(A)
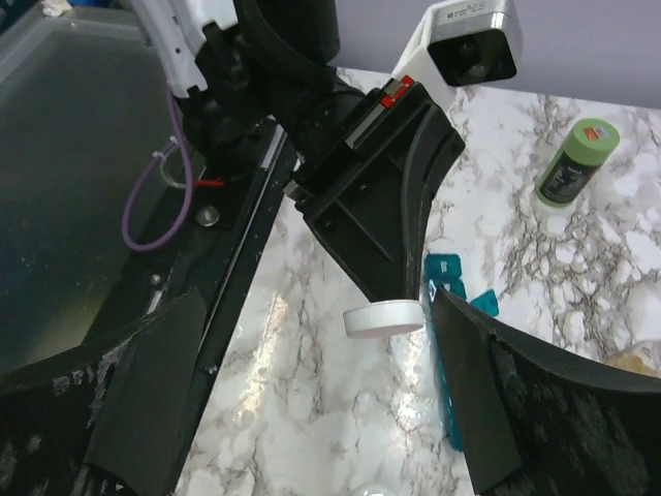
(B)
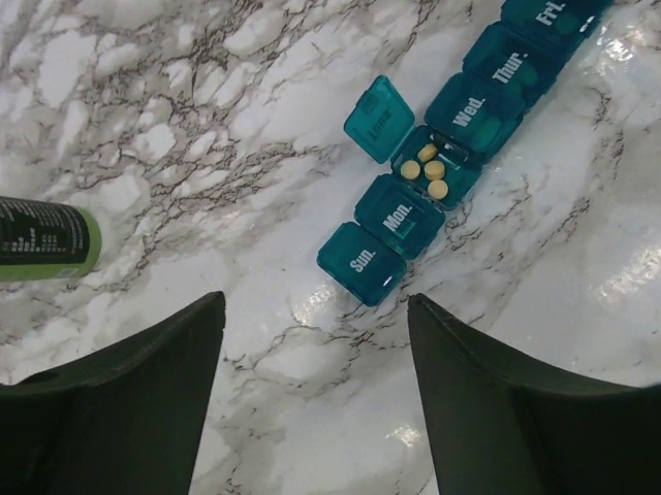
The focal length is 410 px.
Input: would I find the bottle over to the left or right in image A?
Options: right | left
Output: right
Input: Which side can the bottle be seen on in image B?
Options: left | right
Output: left
